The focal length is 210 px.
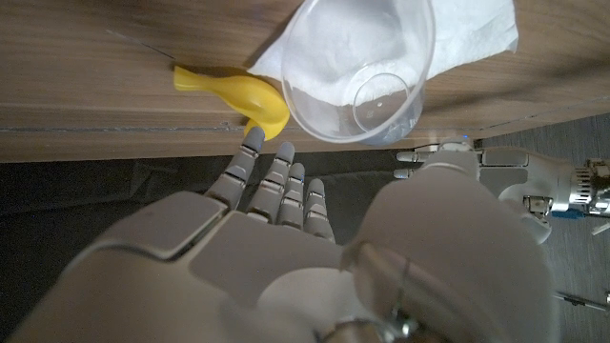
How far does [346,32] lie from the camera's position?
14.3 centimetres

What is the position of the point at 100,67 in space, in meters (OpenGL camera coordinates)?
(-0.155, 0.077, -0.158)

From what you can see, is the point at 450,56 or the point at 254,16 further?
the point at 450,56

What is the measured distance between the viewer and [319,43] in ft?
0.491

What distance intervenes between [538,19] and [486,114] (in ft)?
1.077

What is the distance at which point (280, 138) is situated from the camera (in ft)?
1.430

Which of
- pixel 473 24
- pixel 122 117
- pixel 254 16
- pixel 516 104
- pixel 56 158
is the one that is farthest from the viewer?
pixel 56 158

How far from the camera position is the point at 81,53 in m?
0.142

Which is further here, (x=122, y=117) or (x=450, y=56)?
(x=122, y=117)

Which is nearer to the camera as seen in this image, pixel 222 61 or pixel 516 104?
pixel 222 61

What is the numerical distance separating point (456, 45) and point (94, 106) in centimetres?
34.3

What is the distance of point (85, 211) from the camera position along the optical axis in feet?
1.597

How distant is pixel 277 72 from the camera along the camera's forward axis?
18.2 centimetres

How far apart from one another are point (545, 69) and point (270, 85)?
1.010ft

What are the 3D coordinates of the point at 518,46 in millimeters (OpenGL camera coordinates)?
(183, 107, -185)

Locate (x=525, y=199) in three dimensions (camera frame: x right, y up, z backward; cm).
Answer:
(28.4, -2.5, -27.7)

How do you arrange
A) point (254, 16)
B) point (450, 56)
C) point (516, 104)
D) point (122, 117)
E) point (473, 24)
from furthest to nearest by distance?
point (516, 104)
point (122, 117)
point (450, 56)
point (473, 24)
point (254, 16)

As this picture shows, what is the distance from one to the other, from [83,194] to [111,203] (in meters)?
0.057

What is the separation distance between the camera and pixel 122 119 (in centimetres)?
25.8

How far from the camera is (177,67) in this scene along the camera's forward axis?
6.27 inches

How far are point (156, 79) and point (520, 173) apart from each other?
16.60 inches

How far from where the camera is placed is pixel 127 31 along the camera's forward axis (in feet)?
0.421

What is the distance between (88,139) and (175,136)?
120 millimetres
